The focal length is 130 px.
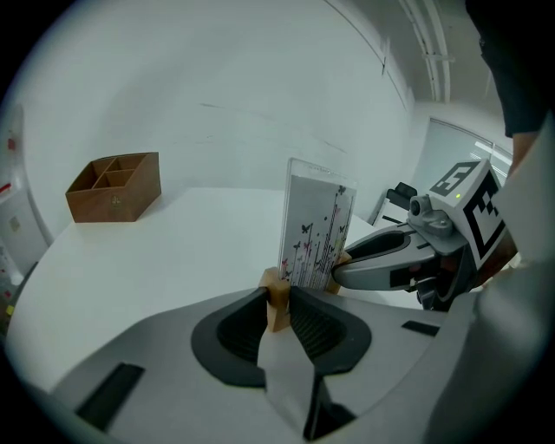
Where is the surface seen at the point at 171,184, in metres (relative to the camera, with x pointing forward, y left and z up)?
(0.478, 0.477, 0.171)

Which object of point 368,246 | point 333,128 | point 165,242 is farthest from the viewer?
point 333,128

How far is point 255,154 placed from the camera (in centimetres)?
60.2

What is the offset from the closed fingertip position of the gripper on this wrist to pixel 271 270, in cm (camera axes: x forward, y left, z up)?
(0.4, 1.4, 0.9)

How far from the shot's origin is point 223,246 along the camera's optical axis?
19.9 centimetres

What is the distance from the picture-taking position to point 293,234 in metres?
0.101

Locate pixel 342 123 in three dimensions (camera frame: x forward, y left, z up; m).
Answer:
(0.729, -0.451, 0.690)

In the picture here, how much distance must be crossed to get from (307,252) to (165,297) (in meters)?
0.160

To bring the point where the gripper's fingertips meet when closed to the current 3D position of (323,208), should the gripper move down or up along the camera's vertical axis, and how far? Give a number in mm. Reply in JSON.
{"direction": "up", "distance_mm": 65}

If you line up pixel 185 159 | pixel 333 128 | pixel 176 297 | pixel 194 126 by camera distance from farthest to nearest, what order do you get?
1. pixel 333 128
2. pixel 185 159
3. pixel 194 126
4. pixel 176 297

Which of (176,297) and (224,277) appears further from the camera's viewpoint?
(224,277)

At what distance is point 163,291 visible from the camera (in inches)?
4.30

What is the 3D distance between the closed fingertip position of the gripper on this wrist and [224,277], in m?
0.089

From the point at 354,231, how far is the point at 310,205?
1.104ft

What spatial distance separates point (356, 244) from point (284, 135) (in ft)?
2.215

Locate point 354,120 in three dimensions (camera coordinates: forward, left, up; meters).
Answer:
(0.752, -0.571, 0.770)

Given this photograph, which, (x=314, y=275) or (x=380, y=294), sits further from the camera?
(x=380, y=294)

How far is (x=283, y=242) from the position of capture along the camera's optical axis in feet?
0.330

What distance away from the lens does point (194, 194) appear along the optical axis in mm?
342

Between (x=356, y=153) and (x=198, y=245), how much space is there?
49.87 inches

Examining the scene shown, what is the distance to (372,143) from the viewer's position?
3.209 ft

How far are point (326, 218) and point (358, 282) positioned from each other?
0.218 ft

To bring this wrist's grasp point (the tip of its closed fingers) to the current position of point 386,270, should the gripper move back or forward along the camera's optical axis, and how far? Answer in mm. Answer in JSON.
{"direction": "back", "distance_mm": 26}

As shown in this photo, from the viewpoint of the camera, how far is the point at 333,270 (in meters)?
0.134

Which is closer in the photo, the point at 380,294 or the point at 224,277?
the point at 224,277

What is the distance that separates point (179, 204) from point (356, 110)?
123.5 centimetres

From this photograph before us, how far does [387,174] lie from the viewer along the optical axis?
4.681 ft
